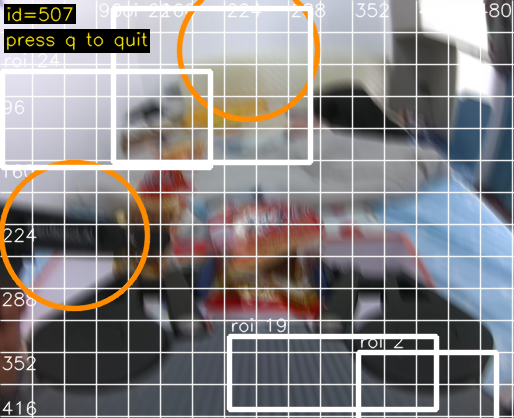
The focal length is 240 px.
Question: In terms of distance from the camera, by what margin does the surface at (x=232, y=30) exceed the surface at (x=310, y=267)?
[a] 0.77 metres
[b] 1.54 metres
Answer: [b] 1.54 metres

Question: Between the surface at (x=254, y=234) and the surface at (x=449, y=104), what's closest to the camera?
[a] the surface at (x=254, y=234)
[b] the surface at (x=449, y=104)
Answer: [a] the surface at (x=254, y=234)

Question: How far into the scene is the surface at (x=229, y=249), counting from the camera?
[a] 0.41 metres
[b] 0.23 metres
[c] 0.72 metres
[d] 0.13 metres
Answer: [d] 0.13 metres

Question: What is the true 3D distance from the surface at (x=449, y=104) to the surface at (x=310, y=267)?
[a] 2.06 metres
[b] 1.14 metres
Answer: [a] 2.06 metres

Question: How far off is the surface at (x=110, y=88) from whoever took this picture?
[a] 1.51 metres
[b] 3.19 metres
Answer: [a] 1.51 metres

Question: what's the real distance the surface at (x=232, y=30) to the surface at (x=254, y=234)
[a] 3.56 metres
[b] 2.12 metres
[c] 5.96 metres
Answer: [b] 2.12 metres

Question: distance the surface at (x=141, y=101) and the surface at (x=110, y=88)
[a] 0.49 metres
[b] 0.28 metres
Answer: [a] 0.49 metres

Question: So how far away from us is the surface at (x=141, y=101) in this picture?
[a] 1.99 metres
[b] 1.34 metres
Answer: [a] 1.99 metres

